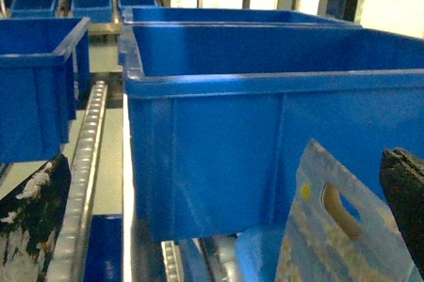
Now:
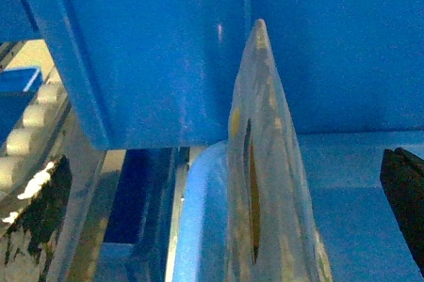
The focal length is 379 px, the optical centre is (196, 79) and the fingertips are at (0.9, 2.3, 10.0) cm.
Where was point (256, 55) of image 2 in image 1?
[320, 154]
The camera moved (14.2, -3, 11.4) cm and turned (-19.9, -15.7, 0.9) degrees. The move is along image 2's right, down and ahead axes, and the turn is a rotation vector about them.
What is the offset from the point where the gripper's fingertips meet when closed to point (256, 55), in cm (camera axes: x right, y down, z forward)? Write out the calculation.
Match in image 1: (320, 154)
Lens distortion: small
Without the rotation = (320, 154) rotated by (19.9, 15.7, -0.9) degrees = (449, 18)
Shift in x = 449 - 256 = 193 px
Pixels from centre = 449 - 196 = 253 px
Depth = (focal length × move right - pixels from centre × move ahead) / shift = (379 × 14.2 - 253 × 11.4) / 193 = (5381.8 - 2884.2) / 193 = 2497.6 / 193 = 12.9 cm
Right of the camera = (x - centre x) × depth / focal length = (256 - 196) × 12.9 / 379 = 2.0 cm
Down from the camera = (y - centre y) × depth / focal length = (55 - 79) × 12.9 / 379 = -0.8 cm
From the fingertips = (right, down, depth) - fingertips = (2.0, -0.8, 12.9) - (0.9, 2.3, 10.0) = (1.1, -3.1, 2.9) cm
Would closing now pinch that exact spot? no
